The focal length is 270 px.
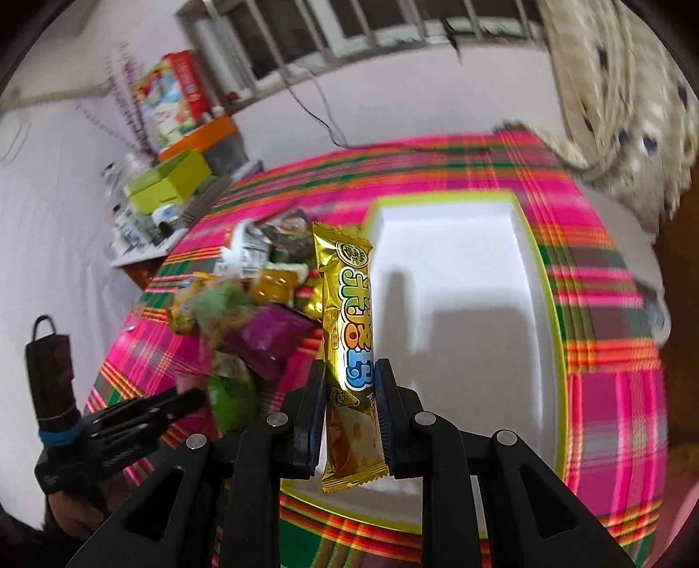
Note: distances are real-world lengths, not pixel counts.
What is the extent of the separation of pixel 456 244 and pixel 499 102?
0.580m

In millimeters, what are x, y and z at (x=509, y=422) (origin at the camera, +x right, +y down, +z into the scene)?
(100, 78, 133)

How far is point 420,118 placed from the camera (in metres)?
0.600

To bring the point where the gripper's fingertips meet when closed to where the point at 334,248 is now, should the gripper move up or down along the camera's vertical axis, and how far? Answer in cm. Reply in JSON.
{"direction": "up", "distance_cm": 6.0}

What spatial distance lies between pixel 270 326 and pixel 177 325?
0.423 ft

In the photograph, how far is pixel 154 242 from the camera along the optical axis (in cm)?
62.3

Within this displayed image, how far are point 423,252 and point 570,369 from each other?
17.0 cm

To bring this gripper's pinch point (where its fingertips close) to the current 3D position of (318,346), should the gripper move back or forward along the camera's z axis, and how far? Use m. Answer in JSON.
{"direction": "forward", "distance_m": 0.094}

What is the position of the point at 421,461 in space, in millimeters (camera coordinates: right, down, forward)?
(21, 48, 65)

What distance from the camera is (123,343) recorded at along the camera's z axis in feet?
1.164

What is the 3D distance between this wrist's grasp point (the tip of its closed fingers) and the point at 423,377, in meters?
0.070

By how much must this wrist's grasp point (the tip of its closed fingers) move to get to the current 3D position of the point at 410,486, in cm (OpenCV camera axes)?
(3.6, 7.8, 0.0)

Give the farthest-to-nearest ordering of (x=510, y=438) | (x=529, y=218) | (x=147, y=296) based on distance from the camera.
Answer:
(x=147, y=296)
(x=529, y=218)
(x=510, y=438)

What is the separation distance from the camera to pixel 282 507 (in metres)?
0.142

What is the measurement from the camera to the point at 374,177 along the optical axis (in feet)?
1.312

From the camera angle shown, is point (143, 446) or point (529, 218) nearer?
point (143, 446)

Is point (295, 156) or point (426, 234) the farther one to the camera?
point (295, 156)

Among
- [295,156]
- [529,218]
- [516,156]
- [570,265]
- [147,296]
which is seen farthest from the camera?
[295,156]

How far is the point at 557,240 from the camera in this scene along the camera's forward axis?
207 millimetres

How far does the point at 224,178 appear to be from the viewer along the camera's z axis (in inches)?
27.95

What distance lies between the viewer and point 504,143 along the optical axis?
375mm

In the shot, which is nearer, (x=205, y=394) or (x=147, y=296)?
(x=205, y=394)

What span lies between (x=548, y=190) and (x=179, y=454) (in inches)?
16.26

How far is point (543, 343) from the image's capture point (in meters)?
0.151

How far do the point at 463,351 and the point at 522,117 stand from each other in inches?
27.56

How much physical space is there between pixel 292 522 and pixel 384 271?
8.81 inches

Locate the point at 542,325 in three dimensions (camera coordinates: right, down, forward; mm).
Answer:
(140, 20, 157)
